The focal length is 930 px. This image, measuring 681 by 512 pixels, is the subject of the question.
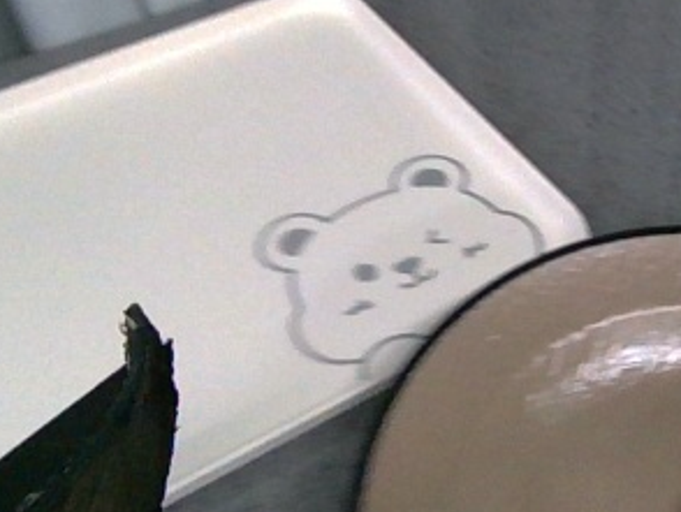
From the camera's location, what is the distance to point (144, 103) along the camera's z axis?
0.511 meters

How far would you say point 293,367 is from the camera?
36.2 centimetres

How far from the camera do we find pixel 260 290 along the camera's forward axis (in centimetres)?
39.6

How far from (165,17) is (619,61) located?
0.269 meters

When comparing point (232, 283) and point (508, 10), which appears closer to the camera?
point (232, 283)

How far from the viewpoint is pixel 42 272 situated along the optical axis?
1.386ft

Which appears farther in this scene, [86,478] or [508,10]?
[508,10]

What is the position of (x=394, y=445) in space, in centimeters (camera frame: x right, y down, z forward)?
(1.7, 5.6, 27.8)

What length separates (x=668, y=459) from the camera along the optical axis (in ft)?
0.947

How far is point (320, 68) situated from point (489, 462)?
0.289 meters

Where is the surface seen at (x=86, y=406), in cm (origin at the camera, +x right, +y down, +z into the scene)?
(-2.3, 1.4, 9.1)

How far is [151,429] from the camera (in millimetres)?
97

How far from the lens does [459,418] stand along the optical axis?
0.952 feet

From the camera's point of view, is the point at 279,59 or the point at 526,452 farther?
the point at 279,59

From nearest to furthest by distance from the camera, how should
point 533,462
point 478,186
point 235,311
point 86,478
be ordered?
point 86,478, point 533,462, point 235,311, point 478,186

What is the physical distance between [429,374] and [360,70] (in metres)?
0.255

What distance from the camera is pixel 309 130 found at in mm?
476

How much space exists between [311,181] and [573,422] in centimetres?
19.5

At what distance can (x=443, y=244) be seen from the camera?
398 millimetres

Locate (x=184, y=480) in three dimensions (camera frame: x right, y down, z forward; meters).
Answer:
(-0.051, 0.074, 0.323)

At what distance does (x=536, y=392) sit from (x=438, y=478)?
0.151 ft

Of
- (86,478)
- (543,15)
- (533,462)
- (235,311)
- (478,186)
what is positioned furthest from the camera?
(543,15)

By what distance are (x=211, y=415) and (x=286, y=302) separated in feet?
0.195
